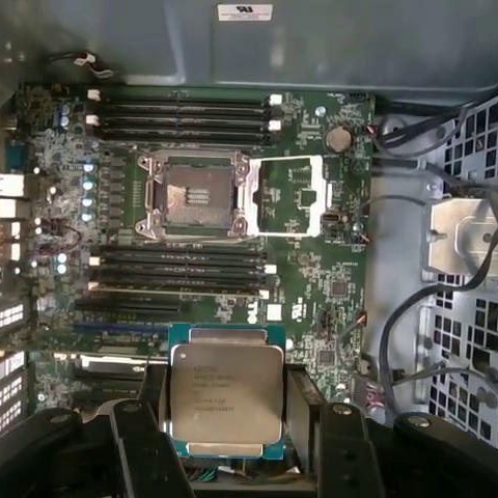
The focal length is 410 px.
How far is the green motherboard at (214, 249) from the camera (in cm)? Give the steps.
Actual size: about 28.3 cm
Edge pixels: (30, 246), (365, 252)
Size in pixels = sqrt((365 - 30)^2 + (252 - 246)^2) = 335 px
Depth = focal length * actual size / size in pixels = 410 * 28.3 / 335 = 34.6 cm
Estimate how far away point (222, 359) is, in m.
0.155
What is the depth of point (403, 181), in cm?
35.3
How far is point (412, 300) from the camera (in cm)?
33.7
